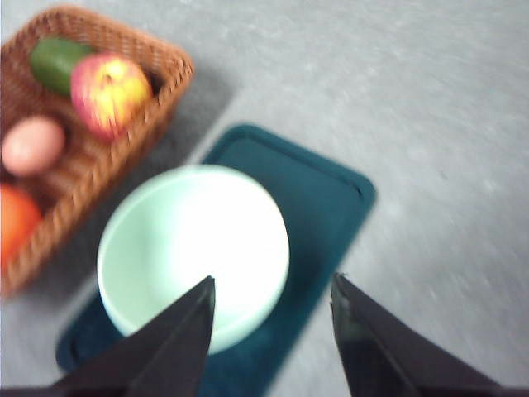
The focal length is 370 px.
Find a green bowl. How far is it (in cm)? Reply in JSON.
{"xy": [197, 222], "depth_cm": 31.1}
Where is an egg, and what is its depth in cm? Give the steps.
Pixel: (34, 142)
Endpoints: (20, 122), (44, 170)
Size in the image = √((44 − 20)² + (170 − 122)²) = 54 px
True size ≈ 4.9 cm
Depth = focal length × true size / size in the image = 370 × 4.9 / 54 = 33.6 cm
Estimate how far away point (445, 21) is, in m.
0.417
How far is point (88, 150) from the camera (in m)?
0.370
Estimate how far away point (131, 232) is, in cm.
27.9
